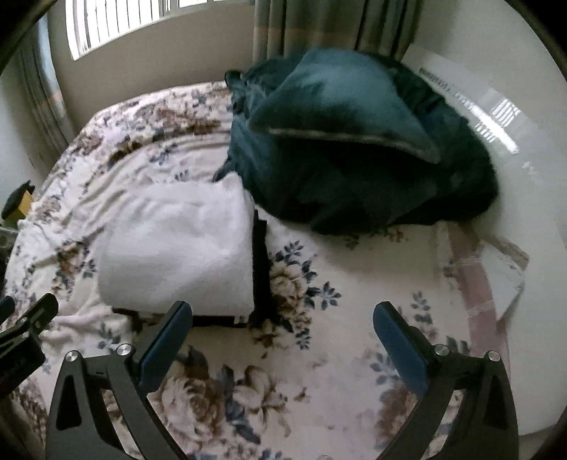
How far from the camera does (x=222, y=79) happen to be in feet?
3.291

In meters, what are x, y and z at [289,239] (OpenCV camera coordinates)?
(0.021, -0.006, 0.541)

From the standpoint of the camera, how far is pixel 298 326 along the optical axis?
1.429ft

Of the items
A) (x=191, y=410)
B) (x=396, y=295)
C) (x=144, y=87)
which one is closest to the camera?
(x=191, y=410)

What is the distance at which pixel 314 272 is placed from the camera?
19.75 inches

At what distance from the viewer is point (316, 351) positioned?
1.346 ft

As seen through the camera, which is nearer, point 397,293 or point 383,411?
point 383,411

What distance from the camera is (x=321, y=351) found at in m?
0.411

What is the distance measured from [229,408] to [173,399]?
0.116m

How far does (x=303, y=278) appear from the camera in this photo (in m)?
0.492

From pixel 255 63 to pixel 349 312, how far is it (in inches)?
47.77

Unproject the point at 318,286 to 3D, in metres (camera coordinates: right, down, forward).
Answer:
(0.085, 0.102, 0.484)

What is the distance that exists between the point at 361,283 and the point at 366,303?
0.160ft

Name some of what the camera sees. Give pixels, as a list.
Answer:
- white garment [180,251]
- white wall [514,106]

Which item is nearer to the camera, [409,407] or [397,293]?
[409,407]

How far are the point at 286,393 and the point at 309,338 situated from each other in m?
0.128

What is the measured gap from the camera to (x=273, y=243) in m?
0.532

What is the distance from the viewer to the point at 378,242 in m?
0.565
